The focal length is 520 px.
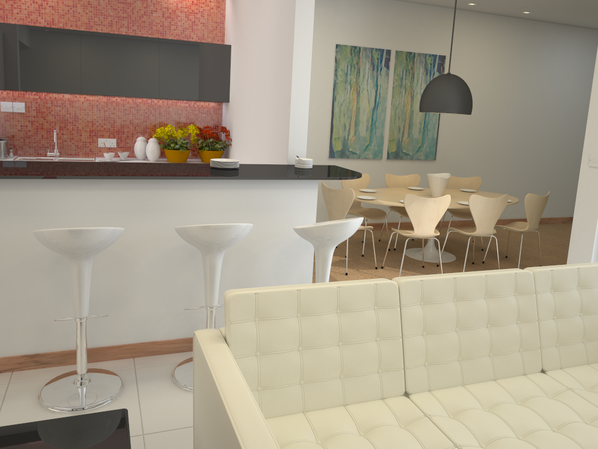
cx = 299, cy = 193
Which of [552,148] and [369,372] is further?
[552,148]

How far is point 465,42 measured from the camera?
7504 mm

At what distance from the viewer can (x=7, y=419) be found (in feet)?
8.76

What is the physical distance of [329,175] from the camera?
363cm

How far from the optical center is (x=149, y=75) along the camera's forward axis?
5728mm

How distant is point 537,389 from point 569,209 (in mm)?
7316

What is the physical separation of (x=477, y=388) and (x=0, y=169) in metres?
2.88

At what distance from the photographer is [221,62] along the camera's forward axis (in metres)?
5.98

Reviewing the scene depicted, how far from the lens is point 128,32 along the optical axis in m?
5.90

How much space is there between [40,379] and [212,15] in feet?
14.9

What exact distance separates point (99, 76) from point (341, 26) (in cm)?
312

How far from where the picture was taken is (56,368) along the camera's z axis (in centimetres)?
320

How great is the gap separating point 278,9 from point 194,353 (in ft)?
10.5

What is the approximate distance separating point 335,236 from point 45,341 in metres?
1.89

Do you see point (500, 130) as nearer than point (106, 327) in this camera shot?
No

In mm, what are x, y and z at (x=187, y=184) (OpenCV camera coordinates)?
(-718, -61, 3321)

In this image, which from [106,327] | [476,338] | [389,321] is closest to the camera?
[389,321]

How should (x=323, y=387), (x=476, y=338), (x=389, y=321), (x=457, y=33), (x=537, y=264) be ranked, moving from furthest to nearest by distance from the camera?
(x=457, y=33)
(x=537, y=264)
(x=476, y=338)
(x=389, y=321)
(x=323, y=387)

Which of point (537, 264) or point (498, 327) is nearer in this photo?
point (498, 327)

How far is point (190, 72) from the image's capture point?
19.3ft

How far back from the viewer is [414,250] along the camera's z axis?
21.2 feet

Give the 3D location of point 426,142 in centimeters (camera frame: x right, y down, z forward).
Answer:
(185, -74, 754)

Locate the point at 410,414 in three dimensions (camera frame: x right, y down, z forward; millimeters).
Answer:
(461, 910, 2133)
